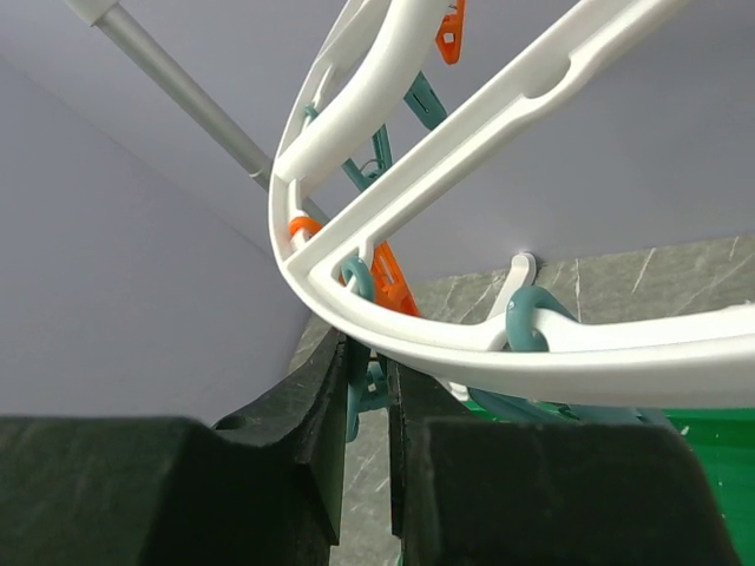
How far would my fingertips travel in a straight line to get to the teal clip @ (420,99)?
Looks like 0.104 m.
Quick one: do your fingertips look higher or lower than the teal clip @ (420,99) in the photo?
In the photo, the fingertips appear lower than the teal clip @ (420,99).
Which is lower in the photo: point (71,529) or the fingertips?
In the photo, point (71,529) appears lower than the fingertips.
